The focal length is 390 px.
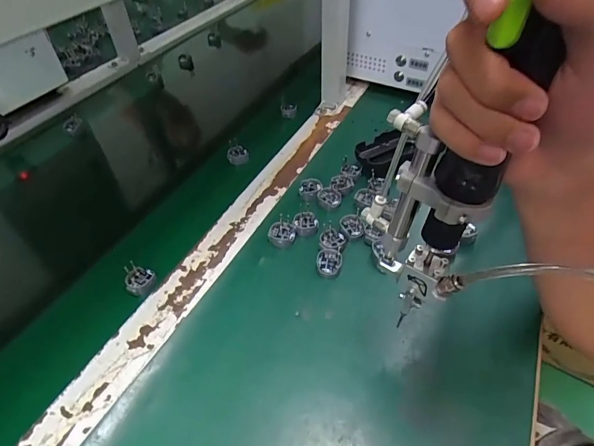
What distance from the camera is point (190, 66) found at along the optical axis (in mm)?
818

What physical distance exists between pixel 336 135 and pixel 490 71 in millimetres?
432

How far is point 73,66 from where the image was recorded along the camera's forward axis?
776mm

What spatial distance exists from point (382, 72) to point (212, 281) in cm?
45.1

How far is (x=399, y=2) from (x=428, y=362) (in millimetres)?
429

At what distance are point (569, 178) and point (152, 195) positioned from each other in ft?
3.000

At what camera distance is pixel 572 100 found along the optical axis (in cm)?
16.1

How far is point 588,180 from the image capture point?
0.209m

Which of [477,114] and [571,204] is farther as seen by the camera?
[571,204]

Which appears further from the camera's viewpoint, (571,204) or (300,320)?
(300,320)

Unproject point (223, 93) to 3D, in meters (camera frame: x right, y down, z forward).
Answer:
(-0.188, -0.330, 1.005)

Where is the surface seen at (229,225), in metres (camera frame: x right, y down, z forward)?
(-0.077, 0.003, 0.452)

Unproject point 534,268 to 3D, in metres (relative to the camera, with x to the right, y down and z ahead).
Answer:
(0.139, 0.027, 0.226)

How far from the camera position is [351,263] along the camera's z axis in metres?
0.405

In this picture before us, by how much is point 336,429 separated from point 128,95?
2.926ft

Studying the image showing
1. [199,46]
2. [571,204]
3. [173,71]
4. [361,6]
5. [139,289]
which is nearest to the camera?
[571,204]

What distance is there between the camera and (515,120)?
16.5 centimetres

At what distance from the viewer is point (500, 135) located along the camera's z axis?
0.170 metres

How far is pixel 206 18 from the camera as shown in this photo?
1.093 meters

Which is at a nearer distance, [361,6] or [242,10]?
[361,6]

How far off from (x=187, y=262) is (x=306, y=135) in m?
0.270

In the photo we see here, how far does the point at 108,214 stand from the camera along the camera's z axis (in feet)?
3.043

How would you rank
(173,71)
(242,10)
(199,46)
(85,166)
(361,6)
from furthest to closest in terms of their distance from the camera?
(242,10)
(173,71)
(199,46)
(85,166)
(361,6)
